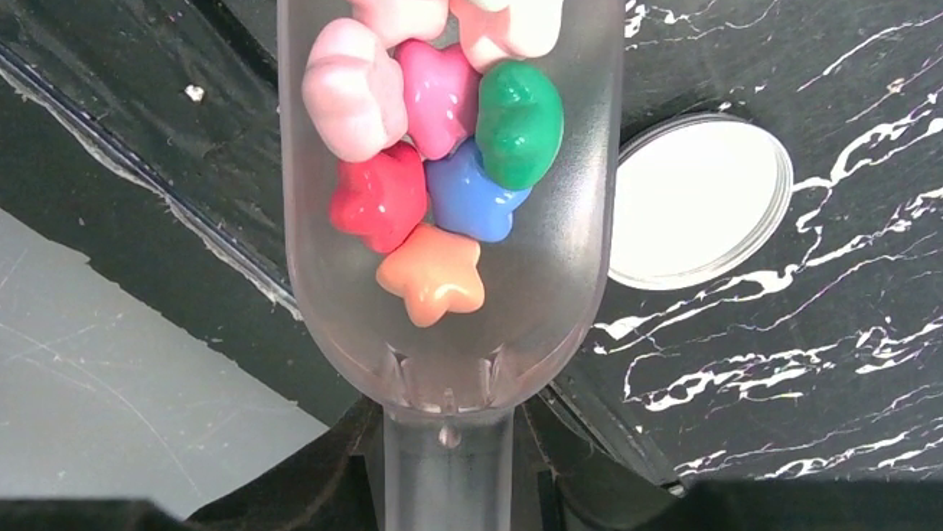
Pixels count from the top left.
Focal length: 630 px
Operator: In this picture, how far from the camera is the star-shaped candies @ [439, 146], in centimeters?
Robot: 11
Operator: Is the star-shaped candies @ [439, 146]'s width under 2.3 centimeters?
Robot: yep
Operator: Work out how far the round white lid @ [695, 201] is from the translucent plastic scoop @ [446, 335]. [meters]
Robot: 0.19
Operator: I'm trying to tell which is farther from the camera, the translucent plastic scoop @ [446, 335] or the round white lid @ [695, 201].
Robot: round white lid
